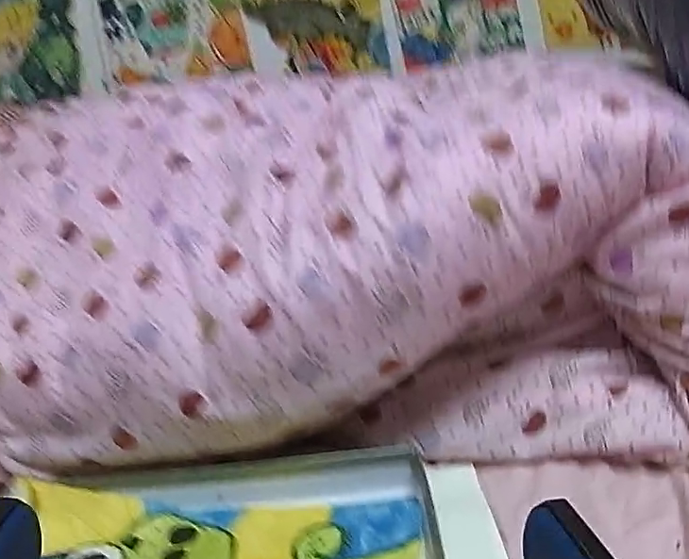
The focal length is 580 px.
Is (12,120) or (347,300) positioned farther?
(12,120)

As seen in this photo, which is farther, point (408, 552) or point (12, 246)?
point (12, 246)

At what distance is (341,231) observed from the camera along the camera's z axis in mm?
362

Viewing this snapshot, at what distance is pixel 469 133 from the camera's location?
369mm

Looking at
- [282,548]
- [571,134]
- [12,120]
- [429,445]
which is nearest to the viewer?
[571,134]

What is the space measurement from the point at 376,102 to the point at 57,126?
0.32 metres

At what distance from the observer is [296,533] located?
0.38m

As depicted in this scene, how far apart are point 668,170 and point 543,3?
0.90m

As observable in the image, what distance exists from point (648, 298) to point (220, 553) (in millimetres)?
345

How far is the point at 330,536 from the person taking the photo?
1.205 ft

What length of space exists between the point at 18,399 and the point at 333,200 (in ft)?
0.93

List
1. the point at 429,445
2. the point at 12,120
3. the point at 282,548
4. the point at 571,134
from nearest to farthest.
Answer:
1. the point at 571,134
2. the point at 282,548
3. the point at 429,445
4. the point at 12,120

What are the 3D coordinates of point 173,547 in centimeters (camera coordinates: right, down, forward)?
(-12.2, 19.4, 37.7)

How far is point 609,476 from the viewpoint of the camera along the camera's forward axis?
1.205 ft

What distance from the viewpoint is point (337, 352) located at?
1.185 feet

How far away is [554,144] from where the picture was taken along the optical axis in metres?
0.34

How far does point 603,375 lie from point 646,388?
36mm

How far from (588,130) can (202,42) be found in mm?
863

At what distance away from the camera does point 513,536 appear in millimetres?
344

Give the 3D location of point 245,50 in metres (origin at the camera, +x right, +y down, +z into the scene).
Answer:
(-0.174, -0.433, 1.020)

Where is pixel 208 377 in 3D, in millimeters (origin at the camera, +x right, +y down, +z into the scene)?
(-90, 64, 372)

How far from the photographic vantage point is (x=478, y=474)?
41.2 cm

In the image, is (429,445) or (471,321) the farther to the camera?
(429,445)
